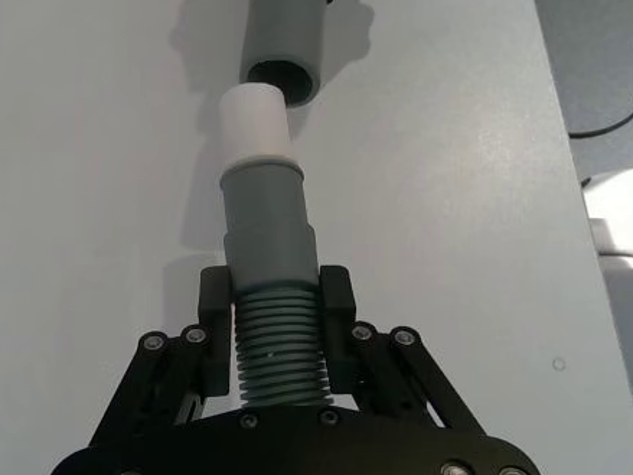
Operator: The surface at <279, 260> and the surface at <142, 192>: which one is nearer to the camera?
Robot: surface at <279, 260>
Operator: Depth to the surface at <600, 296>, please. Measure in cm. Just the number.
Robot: 26.3
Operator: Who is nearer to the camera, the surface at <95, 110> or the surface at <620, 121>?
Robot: surface at <95, 110>
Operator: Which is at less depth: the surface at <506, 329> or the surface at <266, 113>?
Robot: surface at <266, 113>
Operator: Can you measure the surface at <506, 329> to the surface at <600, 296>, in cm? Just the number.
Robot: 4.6
